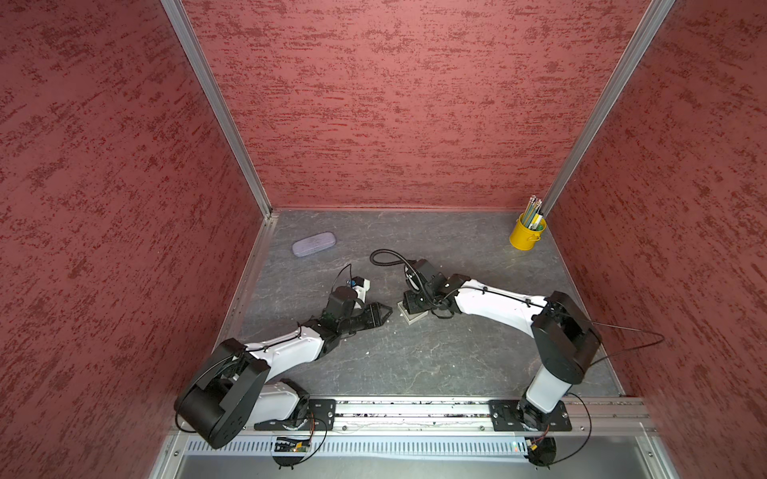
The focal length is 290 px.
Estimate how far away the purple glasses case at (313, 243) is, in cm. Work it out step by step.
True size ≈ 17.1 cm
Endpoints: (291, 250), (335, 236)
Size in pixels = √((335 - 291)² + (250 - 236)²) = 46 px
Distance = focal length · true size / size in pixels = 290 · 17.1 / 46 = 107.8 cm
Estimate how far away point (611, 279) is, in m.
0.897
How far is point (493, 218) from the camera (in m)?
1.216
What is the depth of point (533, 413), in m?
0.653
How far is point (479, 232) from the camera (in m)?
1.165
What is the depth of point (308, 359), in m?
0.609
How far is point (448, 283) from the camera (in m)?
0.664
